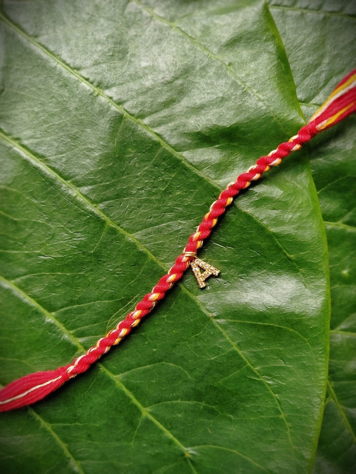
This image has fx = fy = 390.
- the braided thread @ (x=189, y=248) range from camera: 16.3 centimeters
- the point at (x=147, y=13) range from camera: 16.4 centimeters
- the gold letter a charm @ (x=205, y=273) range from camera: 16.3 centimeters
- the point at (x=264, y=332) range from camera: 16.2 centimeters
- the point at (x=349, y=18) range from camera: 17.6 centimeters
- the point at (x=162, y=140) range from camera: 16.5 centimeters
